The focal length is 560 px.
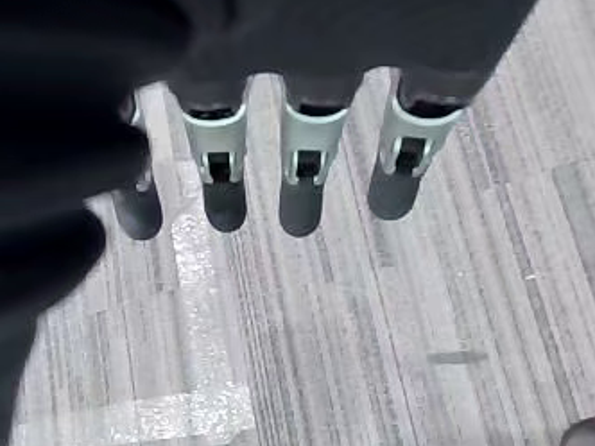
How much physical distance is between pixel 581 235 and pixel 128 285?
0.498 meters

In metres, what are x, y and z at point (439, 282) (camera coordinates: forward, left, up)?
(0.588, -0.141, -0.061)

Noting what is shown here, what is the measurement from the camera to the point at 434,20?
0.081 m

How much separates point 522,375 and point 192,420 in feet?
1.161

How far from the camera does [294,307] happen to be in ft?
2.033

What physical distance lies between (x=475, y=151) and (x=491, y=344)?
0.645ft

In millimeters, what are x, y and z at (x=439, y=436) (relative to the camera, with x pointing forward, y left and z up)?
(568, -139, -212)

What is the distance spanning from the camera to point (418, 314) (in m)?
0.587

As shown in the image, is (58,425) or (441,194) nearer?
(441,194)

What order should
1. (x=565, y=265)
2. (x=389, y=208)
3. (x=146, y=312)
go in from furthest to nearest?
1. (x=146, y=312)
2. (x=565, y=265)
3. (x=389, y=208)

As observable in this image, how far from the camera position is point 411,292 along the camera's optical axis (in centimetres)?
59.2

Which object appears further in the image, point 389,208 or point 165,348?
point 165,348

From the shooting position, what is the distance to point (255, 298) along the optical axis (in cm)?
63.5

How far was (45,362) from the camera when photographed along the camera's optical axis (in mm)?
723

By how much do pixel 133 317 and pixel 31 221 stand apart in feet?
2.148

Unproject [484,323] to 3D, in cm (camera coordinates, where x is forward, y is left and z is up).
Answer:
(57.4, -18.0, -9.9)

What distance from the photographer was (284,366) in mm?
615

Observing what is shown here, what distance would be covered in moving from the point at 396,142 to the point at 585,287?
1.592ft

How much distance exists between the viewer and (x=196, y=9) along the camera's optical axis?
62 millimetres

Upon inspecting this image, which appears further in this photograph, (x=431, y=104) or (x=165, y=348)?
(x=165, y=348)

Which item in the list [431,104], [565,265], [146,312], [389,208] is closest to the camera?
[431,104]

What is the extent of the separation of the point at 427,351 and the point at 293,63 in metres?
0.533

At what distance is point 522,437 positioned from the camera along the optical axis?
1.808ft
